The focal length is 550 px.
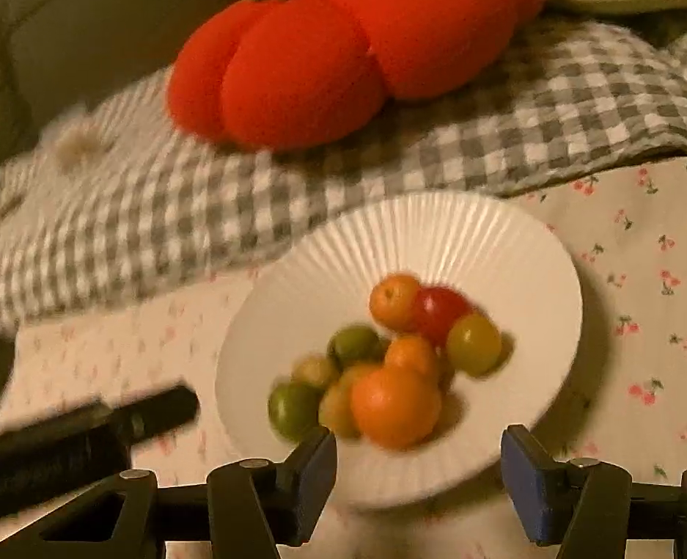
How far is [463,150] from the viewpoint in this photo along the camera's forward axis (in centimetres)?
38.3

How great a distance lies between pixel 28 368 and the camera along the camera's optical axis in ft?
1.646

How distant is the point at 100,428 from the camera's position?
16.1 centimetres

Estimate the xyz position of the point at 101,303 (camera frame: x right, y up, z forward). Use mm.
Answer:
(-237, -20, 497)

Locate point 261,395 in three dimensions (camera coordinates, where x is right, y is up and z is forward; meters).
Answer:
(-0.048, -0.066, 0.308)

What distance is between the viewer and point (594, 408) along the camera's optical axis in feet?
0.803

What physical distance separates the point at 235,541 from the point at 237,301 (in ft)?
1.182

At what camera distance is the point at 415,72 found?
1.201 ft

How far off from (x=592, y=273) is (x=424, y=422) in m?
0.149

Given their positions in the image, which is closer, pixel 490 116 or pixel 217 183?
pixel 490 116

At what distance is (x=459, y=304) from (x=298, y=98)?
0.193 metres

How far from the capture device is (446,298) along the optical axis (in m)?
0.285

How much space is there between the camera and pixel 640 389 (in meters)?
0.240

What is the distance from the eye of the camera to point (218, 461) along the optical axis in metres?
0.315

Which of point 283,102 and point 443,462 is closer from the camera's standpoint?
point 443,462

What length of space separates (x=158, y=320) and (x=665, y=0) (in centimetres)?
54.8

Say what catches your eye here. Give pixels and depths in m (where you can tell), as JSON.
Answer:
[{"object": "large orange", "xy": [395, 406], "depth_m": 0.237}, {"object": "olive-green fruit", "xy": [474, 342], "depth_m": 0.261}, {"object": "small orange", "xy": [416, 355]}]

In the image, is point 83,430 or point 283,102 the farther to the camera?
point 283,102
